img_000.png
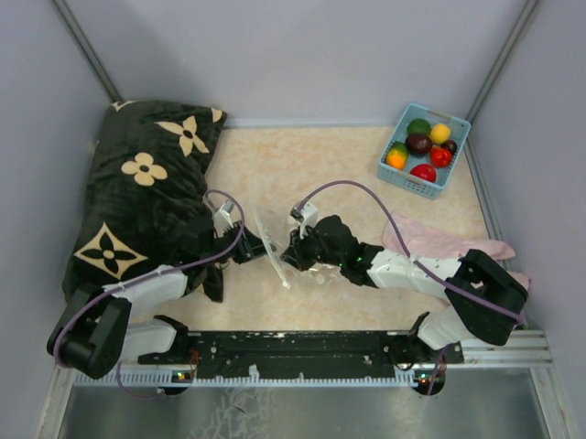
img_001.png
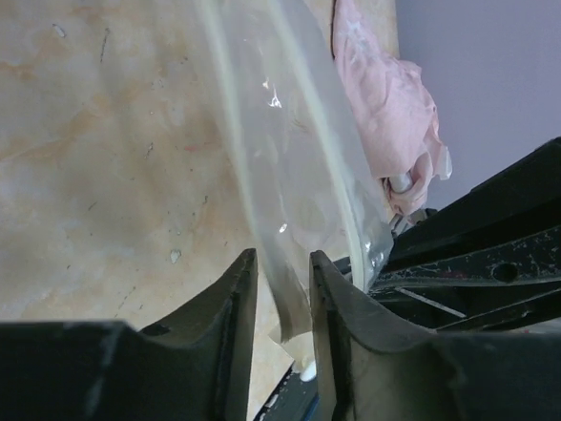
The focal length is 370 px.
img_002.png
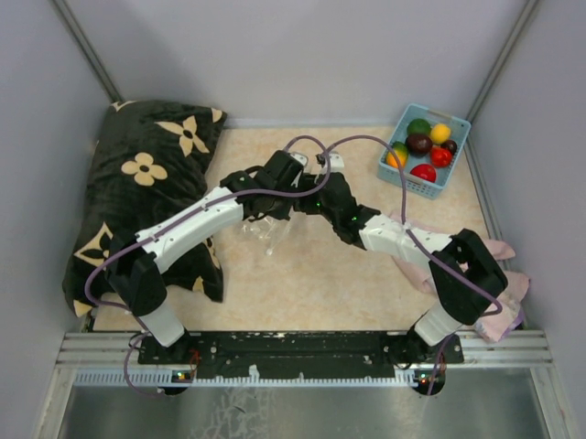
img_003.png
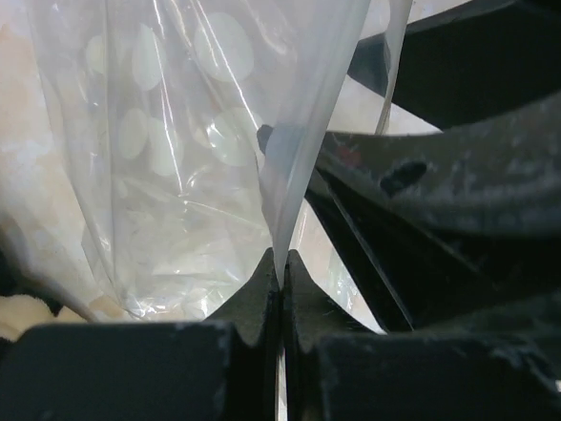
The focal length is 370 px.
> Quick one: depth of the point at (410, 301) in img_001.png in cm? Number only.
18.5
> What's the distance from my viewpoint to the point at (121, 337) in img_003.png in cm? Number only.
3.4
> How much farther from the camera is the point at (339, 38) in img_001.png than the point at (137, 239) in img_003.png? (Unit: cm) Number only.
11.1
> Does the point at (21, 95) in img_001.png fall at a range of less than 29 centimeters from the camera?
Yes.
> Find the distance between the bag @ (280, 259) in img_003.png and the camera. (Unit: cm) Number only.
13.0
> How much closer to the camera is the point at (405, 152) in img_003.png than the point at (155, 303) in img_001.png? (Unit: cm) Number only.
14.8
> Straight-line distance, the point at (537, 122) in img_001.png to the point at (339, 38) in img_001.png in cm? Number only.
44.4
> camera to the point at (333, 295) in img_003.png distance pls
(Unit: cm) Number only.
31.3
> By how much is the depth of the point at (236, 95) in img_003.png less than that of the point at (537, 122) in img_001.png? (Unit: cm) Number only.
36.8
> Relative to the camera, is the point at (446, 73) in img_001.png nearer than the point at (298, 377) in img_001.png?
No.
